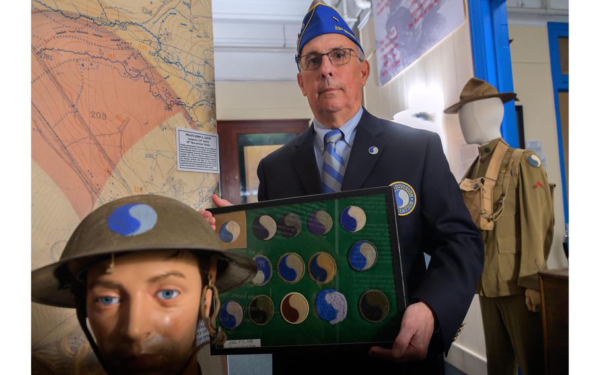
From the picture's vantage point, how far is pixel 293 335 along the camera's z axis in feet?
3.55

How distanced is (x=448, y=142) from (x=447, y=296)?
2.34 meters

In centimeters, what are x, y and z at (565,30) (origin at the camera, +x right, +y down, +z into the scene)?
(245, -146, 378)

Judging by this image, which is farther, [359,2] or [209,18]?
[359,2]

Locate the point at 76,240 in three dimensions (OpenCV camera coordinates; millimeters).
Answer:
(-434, 103, 791)

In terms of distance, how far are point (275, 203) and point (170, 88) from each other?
0.72 m

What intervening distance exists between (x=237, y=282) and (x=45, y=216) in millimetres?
637

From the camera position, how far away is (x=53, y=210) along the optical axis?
1.21 m

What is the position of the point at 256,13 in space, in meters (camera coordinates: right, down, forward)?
(-0.60, -2.37, 5.56)

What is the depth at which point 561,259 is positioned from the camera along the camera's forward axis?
351cm

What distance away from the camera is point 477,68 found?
2773 millimetres

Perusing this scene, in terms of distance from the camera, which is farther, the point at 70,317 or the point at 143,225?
the point at 70,317

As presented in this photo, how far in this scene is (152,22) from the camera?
1.49 metres

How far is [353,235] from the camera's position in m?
1.08

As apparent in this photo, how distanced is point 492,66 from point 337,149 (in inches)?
74.4

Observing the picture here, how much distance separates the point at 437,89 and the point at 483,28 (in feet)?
2.10

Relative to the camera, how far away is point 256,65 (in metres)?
6.04

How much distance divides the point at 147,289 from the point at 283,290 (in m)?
0.42

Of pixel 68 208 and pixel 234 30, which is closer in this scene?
pixel 68 208

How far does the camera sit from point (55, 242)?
3.94ft

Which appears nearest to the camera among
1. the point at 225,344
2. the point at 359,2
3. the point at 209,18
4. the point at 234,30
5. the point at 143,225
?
the point at 143,225

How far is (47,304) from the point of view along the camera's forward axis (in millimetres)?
921

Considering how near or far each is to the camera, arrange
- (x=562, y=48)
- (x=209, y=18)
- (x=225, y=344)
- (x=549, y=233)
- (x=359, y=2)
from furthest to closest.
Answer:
(x=359, y=2)
(x=562, y=48)
(x=549, y=233)
(x=209, y=18)
(x=225, y=344)
